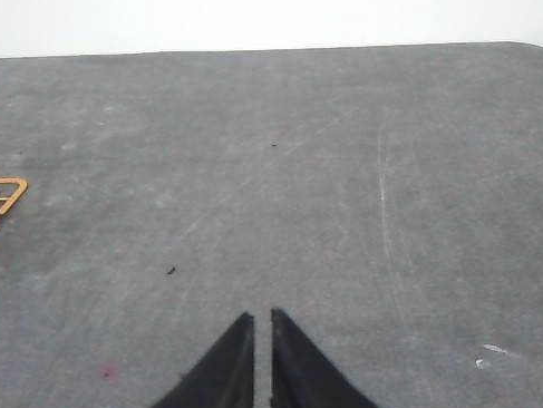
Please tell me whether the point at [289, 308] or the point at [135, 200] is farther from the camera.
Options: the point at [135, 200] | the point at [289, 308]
the point at [135, 200]
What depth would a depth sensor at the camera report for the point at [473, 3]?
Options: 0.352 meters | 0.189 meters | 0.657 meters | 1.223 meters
0.657 meters
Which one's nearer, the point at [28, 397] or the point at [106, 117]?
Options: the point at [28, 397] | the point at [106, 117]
the point at [28, 397]
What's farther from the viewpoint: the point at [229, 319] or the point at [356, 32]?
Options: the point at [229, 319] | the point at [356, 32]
the point at [356, 32]
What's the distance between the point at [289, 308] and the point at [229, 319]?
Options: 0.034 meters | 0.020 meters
0.034 meters
